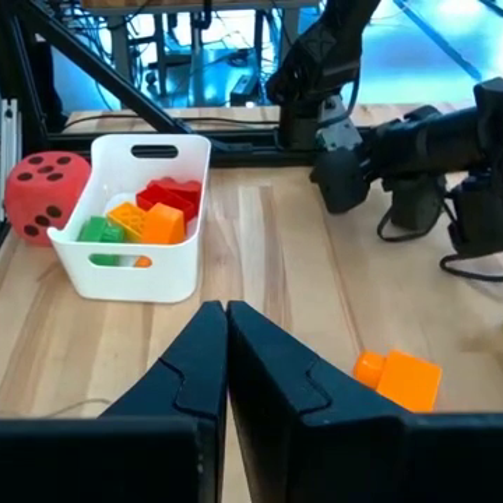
<question>Viewing this photo on a small screen that starts at the top and scrolls down, which of the orange block located at 401,376 or the red die located at 49,176 comes into view first?</question>
<answer>The red die.</answer>
<question>To help someone find the orange block located at 401,376, should I tell them to look left of the red die located at 49,176 in the image?</question>
<answer>No.</answer>
<question>Is it false that the red die located at 49,176 sits right of the photo's centre?</question>
<answer>Yes.</answer>
<question>To set a cup down right next to the white plastic bin located at 165,281, which side of the image should it go on, right or left?</question>
<answer>Left.</answer>
